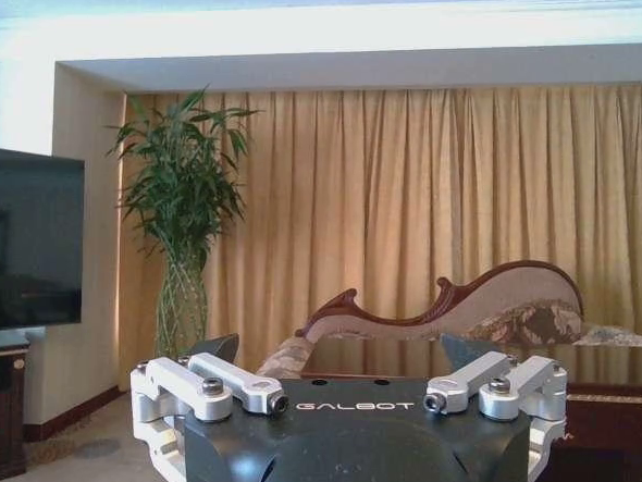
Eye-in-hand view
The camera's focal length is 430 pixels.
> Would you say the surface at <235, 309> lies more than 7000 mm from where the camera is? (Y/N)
N
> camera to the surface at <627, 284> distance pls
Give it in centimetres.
299.1
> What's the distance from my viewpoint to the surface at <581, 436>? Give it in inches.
39.2
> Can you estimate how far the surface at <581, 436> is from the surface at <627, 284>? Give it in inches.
99.4
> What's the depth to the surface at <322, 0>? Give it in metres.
2.378
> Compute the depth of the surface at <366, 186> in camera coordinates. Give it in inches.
126.9
